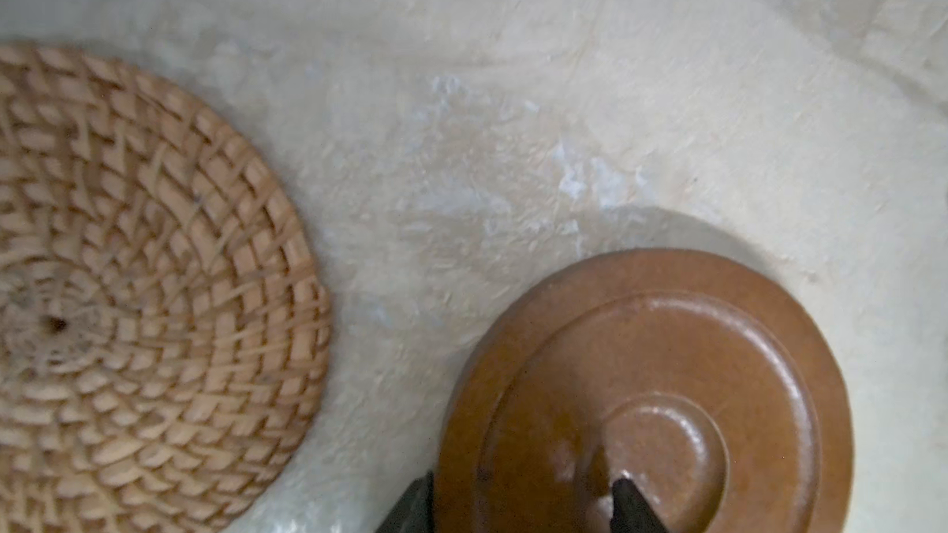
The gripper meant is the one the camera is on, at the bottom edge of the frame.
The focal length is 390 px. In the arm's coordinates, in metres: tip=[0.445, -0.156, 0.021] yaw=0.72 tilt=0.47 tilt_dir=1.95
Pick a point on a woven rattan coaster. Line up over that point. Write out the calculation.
Woven rattan coaster: at (139, 318)
Where the gripper would land: (519, 504)
Gap right in the image ≈ -0.079 m
Gap up in the image ≈ 0.044 m
Image right, in the arm's axes = (cos(yaw), sin(yaw)) = (cos(0.72), sin(0.72)) = (0.752, 0.659)
Image up, in the arm's axes = (-sin(yaw), cos(yaw)) = (-0.659, 0.752)
Move = gap right × image right + gap up × image up = -0.079 × (0.752, 0.659) + 0.044 × (-0.659, 0.752) = (-0.088, -0.019) m
New position = tip + move = (0.445, -0.156) + (-0.088, -0.019) = (0.357, -0.175) m
Length of the move = √((-0.088)² + (-0.019)²) = 0.090 m
Lined up to begin with (within 0.02 m)? 0.090 ≥ 0.02, so no
